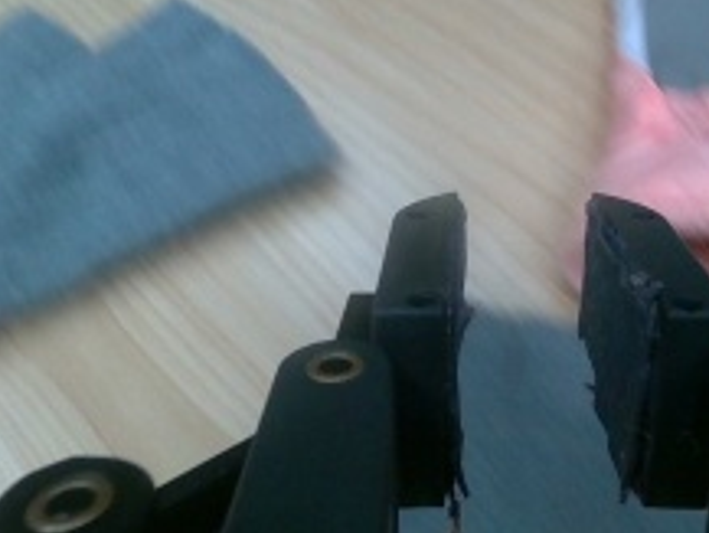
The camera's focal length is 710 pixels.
Order point (635,129) and point (187,4) by distance to the camera: which is closest? point (635,129)
Order point (204,501) and point (253,70) by distance to the camera: which is closest? point (204,501)
Order point (217,341) and point (200,70) by distance to the camera: which is closest? point (217,341)
Report the depth value at point (138,197). Measure in cm. Leave out the unit. 20.4
Let me check the distance from point (138,197) to point (204,501). Measure in cm. Leave out the unit. 15.0
What is the direct line distance between point (217,341) and point (187,4), in cm? Leave out the unit. 12.5
How much is the distance from point (635,129) to point (200,70), in cm? Leave out the unit. 13.6
